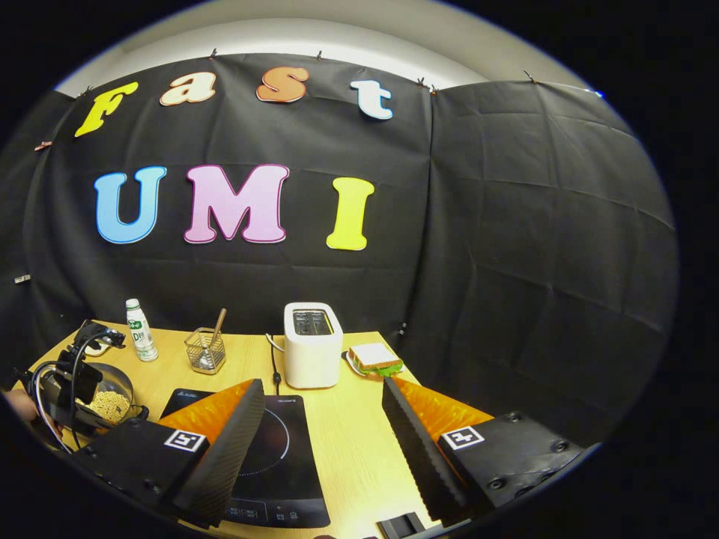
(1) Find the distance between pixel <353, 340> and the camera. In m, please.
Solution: I'd say 0.776 metres.
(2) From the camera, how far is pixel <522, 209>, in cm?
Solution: Roughly 72.3 centimetres.
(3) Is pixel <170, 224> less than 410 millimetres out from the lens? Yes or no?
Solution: no
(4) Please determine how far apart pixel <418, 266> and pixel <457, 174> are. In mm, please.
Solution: About 524 millimetres apart.
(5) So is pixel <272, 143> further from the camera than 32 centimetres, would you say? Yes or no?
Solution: yes
